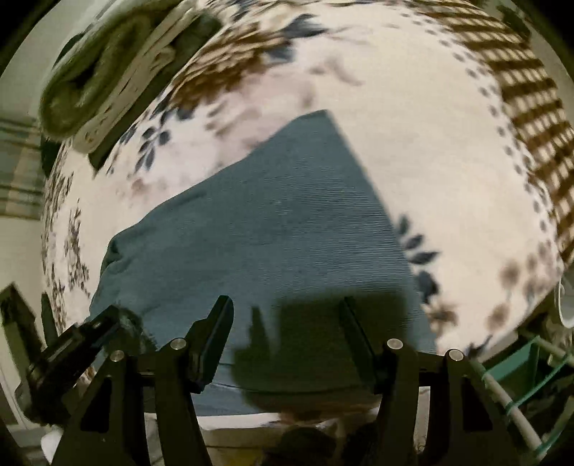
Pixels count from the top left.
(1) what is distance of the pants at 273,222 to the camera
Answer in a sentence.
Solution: I'd say 14.1 cm.
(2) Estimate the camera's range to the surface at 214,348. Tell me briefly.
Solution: Roughly 8.3 cm from the viewpoint.
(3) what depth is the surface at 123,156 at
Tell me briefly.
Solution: 25.9 cm.
